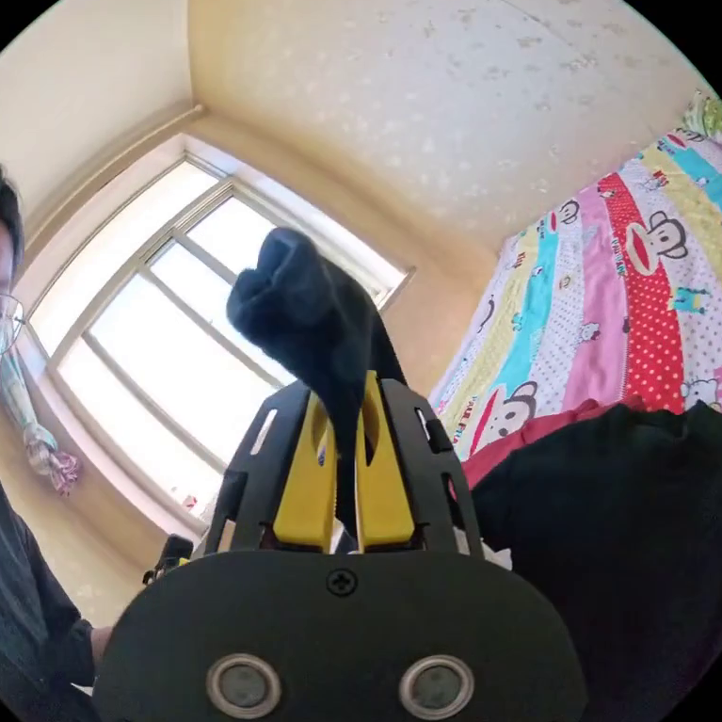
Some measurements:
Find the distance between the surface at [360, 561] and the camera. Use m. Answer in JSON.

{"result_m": 0.045}

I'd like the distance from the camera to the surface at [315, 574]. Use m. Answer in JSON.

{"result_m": 0.042}

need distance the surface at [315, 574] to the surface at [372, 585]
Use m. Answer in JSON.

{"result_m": 0.012}

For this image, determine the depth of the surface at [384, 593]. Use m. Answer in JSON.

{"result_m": 0.039}

